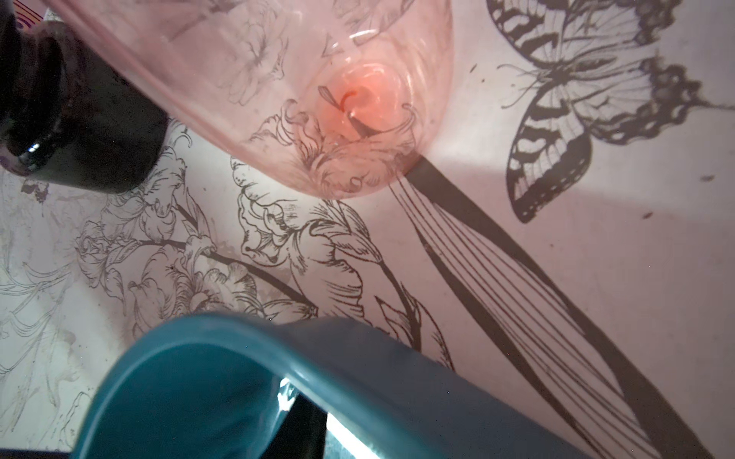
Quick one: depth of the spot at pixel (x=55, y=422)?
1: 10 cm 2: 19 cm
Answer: 2
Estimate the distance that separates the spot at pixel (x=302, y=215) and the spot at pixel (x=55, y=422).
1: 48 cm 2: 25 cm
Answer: 2
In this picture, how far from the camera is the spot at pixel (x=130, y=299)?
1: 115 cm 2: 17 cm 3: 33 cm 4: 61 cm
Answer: 2
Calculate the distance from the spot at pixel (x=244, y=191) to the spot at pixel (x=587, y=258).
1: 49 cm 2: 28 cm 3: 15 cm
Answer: 3
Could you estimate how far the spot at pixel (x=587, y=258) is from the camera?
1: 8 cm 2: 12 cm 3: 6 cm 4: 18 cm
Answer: 1
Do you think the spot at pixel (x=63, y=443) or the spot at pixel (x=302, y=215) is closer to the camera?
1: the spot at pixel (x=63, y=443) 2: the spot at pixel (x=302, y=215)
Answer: 2
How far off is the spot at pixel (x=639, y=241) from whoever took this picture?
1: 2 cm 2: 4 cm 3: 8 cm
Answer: 3
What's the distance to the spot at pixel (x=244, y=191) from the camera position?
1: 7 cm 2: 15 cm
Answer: 2
